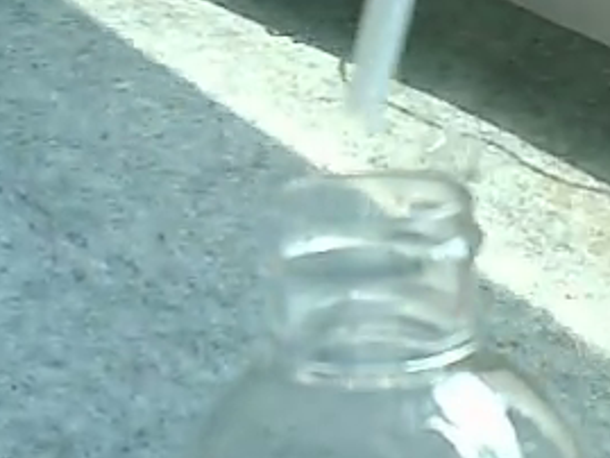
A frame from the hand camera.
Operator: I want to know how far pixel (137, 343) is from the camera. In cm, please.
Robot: approximately 31.8 centimetres
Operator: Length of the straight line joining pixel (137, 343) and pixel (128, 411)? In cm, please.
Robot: approximately 3.0 centimetres
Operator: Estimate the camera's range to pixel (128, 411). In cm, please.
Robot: approximately 29.3 centimetres
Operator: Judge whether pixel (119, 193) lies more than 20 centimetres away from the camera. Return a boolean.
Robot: true
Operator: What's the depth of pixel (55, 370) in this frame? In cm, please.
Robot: approximately 30.7 centimetres
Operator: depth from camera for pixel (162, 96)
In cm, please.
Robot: approximately 44.5 centimetres
